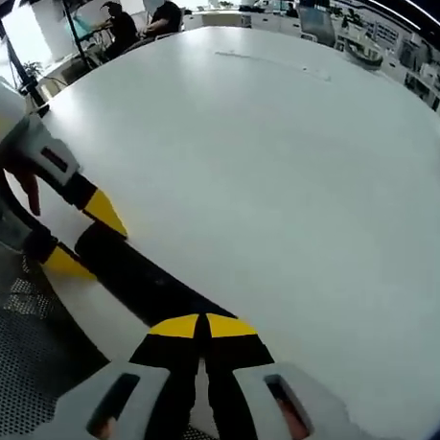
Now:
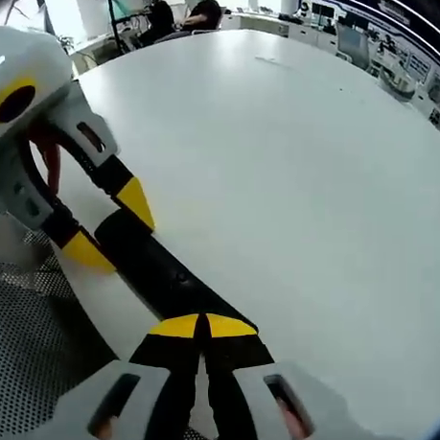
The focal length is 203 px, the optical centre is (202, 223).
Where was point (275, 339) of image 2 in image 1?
[262, 329]
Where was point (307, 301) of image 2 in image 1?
[291, 285]
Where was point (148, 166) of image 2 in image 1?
[119, 175]
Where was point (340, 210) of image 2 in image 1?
[316, 187]
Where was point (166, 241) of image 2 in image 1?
[141, 243]
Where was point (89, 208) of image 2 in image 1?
[69, 224]
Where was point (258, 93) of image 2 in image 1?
[222, 87]
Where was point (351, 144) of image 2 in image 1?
[322, 121]
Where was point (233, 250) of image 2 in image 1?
[206, 243]
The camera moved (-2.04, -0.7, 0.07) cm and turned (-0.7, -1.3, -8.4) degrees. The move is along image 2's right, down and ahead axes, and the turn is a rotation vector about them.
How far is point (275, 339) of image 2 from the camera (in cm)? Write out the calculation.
In image 1: (262, 329)
Lens distortion: too large to triangulate
Estimated depth ≈ 12.7 cm
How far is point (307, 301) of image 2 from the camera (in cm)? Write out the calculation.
In image 1: (291, 285)
Lens distortion: too large to triangulate
Estimated depth ≈ 13.8 cm
